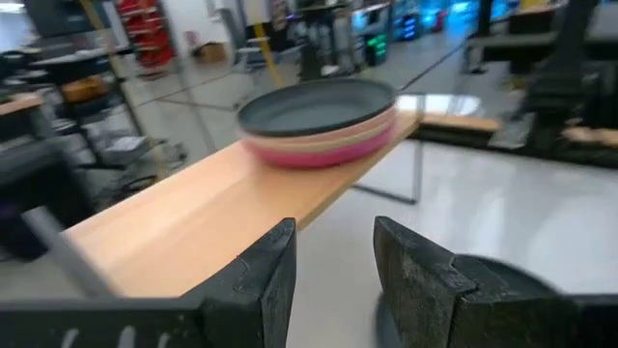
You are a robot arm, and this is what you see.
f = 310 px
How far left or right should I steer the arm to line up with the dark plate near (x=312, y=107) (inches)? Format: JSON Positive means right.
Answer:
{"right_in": -0.4}
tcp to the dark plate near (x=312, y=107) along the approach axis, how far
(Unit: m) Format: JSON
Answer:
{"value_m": 0.345}
